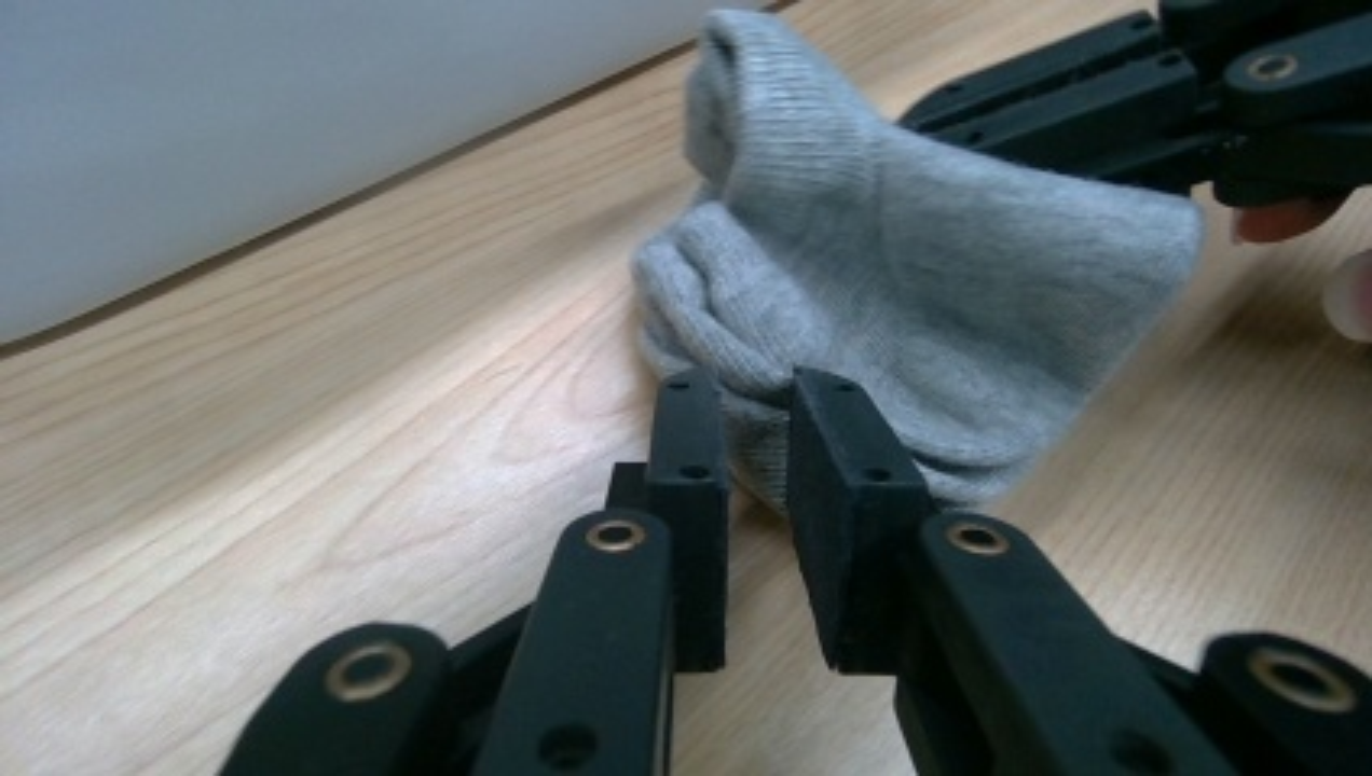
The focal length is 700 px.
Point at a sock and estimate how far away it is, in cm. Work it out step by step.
Location: (907, 292)
Opposite edges: (677, 219), (1086, 400)
Size in pixels = sqrt((1086 - 677)**2 + (400 - 219)**2) = 447 px
Real size ~ 6.3 cm
Depth = focal length * real size / size in pixels = 700 * 6.3 / 447 = 9.9 cm
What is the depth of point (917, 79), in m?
0.204
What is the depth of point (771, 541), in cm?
11.1
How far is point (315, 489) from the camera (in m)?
0.113
